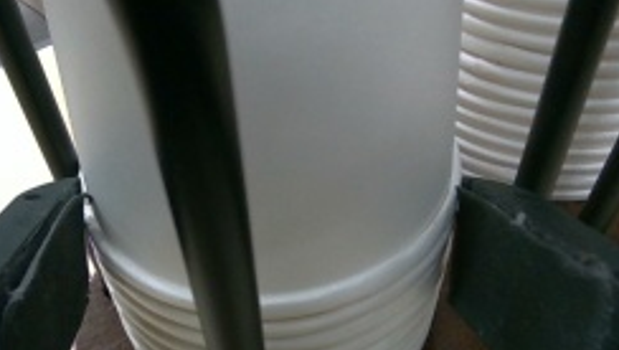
Less than 130mm between the lens and the stacked white cups at pixel (285, 336)? Yes or no?
Answer: Yes.
Less than 50mm between the lens and the point at (566, 29)? Yes or no?
Answer: No.
Less than 40mm between the lens and the point at (412, 168)? Yes or no?
Answer: No.
Less than 220mm between the lens and the point at (49, 161)? Yes or no?
Answer: Yes.
Less than 60mm between the lens and the point at (526, 92)? Yes or no?
Answer: No.
Less than 300mm between the lens and the point at (612, 95)? Yes or no?
Answer: Yes.
In this picture, how far from the camera is the point at (90, 346) in mm?
Answer: 122
